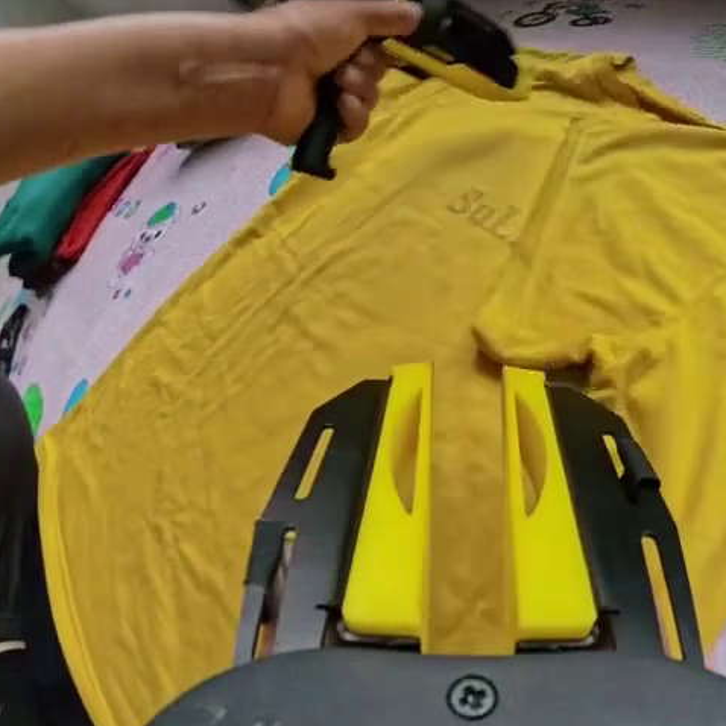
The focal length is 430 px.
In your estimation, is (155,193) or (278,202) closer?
(278,202)

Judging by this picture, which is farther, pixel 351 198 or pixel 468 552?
pixel 351 198

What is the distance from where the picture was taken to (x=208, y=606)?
0.284 metres

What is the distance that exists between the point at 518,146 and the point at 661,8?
0.417 meters

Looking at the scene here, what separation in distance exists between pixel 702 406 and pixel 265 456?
294 millimetres

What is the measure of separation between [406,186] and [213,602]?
38.8 centimetres

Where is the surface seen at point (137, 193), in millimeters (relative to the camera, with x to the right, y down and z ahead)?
(-503, -354, 839)

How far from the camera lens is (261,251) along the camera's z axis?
448mm

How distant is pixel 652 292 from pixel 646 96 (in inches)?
9.17

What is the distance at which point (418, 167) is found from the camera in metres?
0.392

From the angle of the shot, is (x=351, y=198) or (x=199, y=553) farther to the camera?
(x=351, y=198)

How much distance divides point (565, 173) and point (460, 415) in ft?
0.733

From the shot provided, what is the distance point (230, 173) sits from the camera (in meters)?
0.614

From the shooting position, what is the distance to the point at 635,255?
237mm

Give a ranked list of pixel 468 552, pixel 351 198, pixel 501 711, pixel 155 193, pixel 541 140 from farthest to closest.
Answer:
1. pixel 155 193
2. pixel 351 198
3. pixel 541 140
4. pixel 468 552
5. pixel 501 711

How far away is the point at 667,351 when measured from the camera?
200 mm

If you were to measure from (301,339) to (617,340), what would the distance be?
241 millimetres

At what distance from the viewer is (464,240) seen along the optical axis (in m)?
0.322

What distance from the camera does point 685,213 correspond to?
228mm

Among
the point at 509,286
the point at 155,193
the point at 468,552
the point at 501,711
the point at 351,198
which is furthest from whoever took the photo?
the point at 155,193

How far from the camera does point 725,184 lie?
222 mm

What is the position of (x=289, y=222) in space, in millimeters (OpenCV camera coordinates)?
(-83, -149, 449)

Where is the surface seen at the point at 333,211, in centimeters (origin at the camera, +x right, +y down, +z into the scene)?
(-3.4, -15.1, 41.9)
